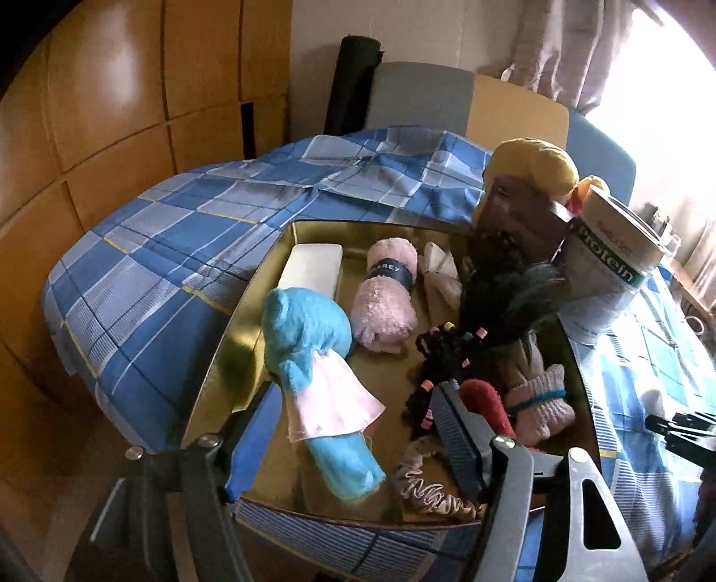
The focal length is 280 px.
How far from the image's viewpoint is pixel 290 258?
0.293 metres

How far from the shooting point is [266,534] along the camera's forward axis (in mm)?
133

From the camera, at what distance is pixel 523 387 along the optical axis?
0.565 feet

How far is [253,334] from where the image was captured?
0.759ft

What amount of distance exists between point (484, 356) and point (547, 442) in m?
0.096

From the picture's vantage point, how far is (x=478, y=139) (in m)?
0.762

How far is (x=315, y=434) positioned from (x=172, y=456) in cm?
9.3

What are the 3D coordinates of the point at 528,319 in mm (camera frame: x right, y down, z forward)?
(134, 6, 183)

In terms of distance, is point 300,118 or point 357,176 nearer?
point 357,176

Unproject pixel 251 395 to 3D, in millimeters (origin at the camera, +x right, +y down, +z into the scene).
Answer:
(-83, 66, 203)

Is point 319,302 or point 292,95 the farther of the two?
point 292,95

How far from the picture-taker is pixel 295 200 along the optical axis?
42.7 cm

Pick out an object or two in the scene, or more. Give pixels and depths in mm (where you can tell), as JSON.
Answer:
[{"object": "scrunchie", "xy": [430, 488], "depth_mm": 141}, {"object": "gold box", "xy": [210, 376], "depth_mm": 160}, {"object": "dark brown box", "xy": [519, 220], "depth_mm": 268}, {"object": "white Protein tub", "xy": [613, 269]}, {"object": "pink dress", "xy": [318, 372], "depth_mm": 170}, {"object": "rolled pink towel", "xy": [385, 296], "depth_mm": 225}]

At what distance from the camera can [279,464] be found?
16.8 cm

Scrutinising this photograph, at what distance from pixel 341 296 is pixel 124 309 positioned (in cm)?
27.7

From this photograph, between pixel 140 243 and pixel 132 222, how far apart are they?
0.133m

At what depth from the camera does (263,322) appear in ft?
0.610

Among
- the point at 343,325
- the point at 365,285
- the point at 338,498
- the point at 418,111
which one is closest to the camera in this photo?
the point at 338,498
